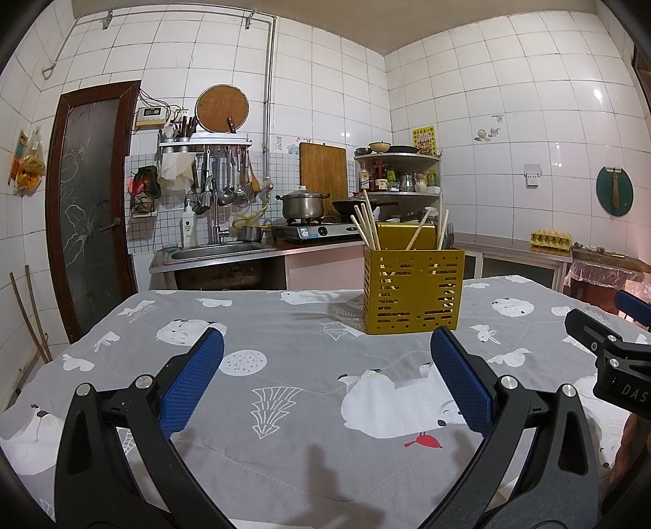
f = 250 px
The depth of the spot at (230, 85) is 135 cm.
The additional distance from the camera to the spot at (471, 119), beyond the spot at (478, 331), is 125 cm.
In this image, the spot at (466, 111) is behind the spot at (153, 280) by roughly 30 cm.
